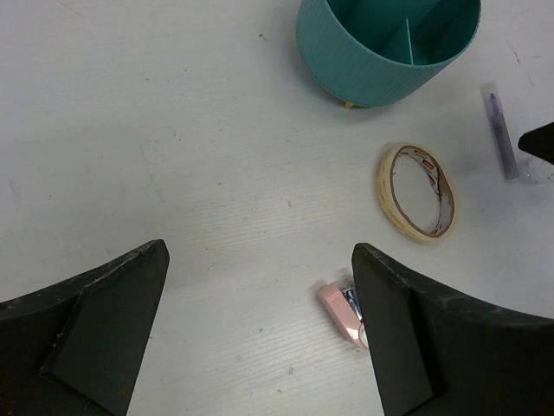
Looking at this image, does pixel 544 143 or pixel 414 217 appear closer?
pixel 544 143

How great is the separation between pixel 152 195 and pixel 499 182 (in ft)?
1.221

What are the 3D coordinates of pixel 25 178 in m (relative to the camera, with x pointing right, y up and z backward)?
(-0.211, 0.028, -0.289)

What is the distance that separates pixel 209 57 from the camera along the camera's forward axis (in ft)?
1.113

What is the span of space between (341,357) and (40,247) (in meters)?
0.281

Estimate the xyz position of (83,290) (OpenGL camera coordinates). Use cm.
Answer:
(-4.9, -2.1, -8.9)

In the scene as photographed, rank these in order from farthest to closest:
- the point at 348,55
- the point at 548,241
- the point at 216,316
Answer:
the point at 548,241, the point at 216,316, the point at 348,55

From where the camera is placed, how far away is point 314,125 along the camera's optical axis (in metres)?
0.348

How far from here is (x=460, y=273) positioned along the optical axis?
0.350 meters

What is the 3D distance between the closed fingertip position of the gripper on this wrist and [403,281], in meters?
0.068

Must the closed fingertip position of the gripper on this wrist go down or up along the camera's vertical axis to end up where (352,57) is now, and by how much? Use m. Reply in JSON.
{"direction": "up", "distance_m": 0.141}

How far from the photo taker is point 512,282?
360 mm

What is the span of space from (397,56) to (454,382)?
0.927ft

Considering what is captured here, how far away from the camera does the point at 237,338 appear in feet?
0.981

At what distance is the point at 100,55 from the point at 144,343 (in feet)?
0.977

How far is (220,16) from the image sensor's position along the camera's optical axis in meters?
0.349

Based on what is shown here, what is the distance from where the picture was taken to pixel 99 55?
0.319 m

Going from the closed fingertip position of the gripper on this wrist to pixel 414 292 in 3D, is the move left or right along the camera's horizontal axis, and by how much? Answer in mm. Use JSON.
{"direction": "right", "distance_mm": 43}

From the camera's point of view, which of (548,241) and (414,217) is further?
(548,241)

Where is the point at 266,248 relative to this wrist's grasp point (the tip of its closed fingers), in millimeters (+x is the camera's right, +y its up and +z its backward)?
(1, -18, -168)

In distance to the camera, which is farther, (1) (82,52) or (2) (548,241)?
(2) (548,241)

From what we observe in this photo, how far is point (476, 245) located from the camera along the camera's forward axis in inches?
14.16

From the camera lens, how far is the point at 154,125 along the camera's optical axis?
1.041 ft

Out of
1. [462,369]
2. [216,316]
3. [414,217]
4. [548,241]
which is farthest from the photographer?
[548,241]

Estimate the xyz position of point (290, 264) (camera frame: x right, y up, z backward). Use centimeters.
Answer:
(1.9, -5.0, -31.9)

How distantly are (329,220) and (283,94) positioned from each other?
137 millimetres

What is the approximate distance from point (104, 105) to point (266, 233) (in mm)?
191
